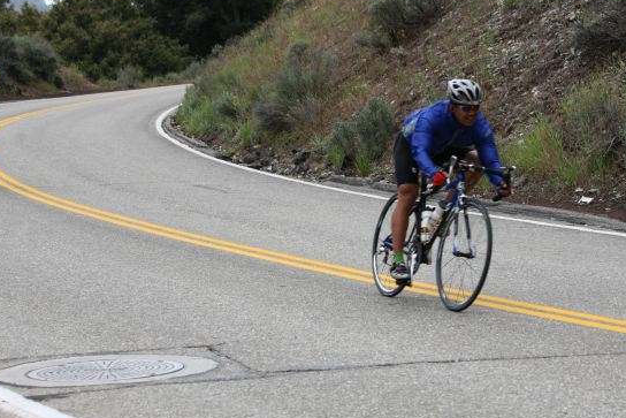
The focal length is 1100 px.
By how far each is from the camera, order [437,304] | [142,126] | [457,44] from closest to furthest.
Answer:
[437,304], [457,44], [142,126]

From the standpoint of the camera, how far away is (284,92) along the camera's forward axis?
23097 mm

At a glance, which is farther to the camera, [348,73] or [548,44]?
[348,73]

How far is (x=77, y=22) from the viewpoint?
206 ft

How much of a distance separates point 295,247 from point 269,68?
16.0m

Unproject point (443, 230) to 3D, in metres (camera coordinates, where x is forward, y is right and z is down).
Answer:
(8.75, 1.05, 0.18)

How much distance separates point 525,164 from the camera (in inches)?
617

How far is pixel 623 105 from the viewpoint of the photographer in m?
15.3

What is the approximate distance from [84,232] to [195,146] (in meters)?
11.2

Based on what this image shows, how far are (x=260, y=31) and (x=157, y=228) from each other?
21.9 m

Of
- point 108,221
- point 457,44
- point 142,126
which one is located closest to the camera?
point 108,221

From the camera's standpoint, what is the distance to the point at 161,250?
11.7 m

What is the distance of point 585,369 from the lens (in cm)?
664

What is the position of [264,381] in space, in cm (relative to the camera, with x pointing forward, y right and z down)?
(660, -29, 103)

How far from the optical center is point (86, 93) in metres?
45.2

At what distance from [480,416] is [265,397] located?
1.25 m

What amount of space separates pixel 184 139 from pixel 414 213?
1693 cm

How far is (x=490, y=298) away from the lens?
894 cm

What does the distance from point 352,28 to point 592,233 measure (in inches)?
613

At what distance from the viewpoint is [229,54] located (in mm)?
34791

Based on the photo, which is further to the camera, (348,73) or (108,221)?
(348,73)

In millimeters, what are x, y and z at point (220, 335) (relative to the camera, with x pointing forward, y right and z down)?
(7864, -655, 898)

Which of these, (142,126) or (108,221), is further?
(142,126)
